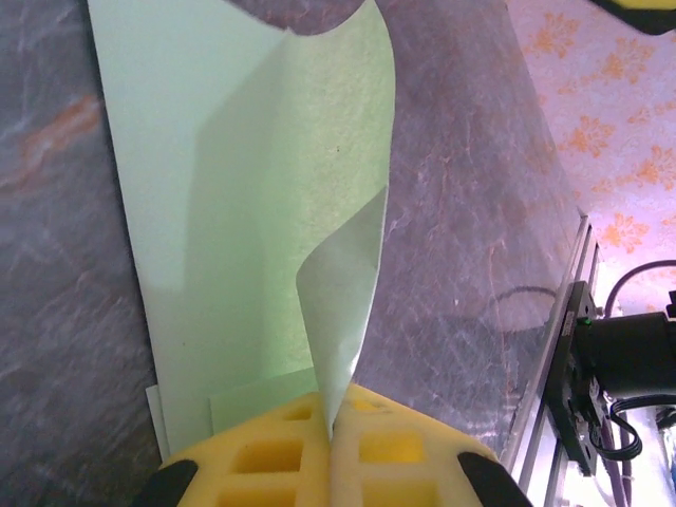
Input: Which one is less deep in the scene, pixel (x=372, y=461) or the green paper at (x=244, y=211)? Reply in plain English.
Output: Weighing pixel (x=372, y=461) against the green paper at (x=244, y=211) for camera distance, the nearer is pixel (x=372, y=461).
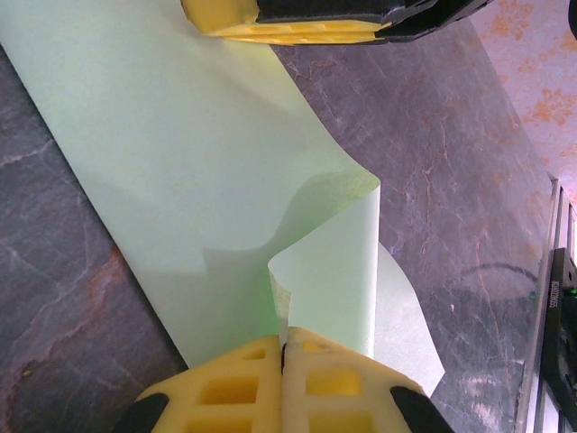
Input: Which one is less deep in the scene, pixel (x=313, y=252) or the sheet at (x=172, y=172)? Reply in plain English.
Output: Weighing pixel (x=313, y=252) against the sheet at (x=172, y=172) for camera distance, the nearer is the sheet at (x=172, y=172).
